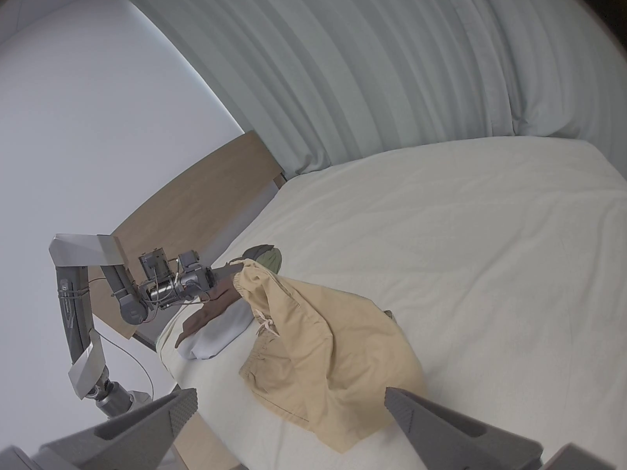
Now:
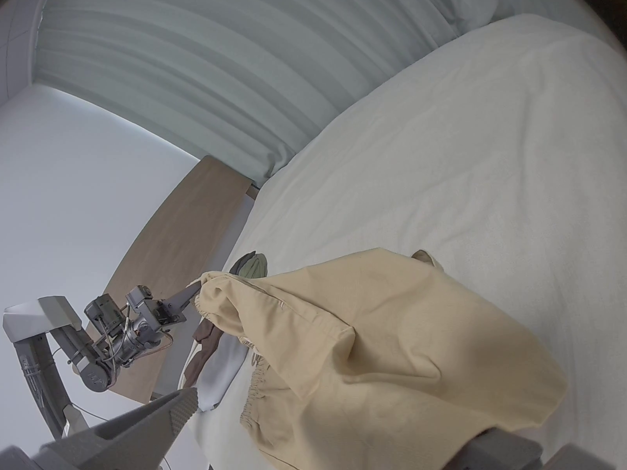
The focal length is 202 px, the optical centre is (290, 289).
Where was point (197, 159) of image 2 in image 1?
[242, 131]
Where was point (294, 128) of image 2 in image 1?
[339, 142]
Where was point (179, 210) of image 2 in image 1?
[211, 173]
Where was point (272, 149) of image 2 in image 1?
[312, 152]
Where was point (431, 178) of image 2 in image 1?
[418, 264]
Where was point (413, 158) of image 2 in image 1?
[416, 241]
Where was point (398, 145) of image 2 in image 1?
[412, 223]
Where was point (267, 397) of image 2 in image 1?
[266, 360]
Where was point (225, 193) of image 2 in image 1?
[255, 173]
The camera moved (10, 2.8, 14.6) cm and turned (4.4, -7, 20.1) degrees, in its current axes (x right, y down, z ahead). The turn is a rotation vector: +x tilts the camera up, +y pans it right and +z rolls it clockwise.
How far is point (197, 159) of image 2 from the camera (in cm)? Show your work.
Same point in image 1: (242, 131)
Lens distortion: too large to triangulate
Depth ~ 122.4 cm
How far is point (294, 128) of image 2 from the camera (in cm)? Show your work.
Same point in image 1: (339, 142)
Lens distortion: too large to triangulate
Depth ~ 99.1 cm
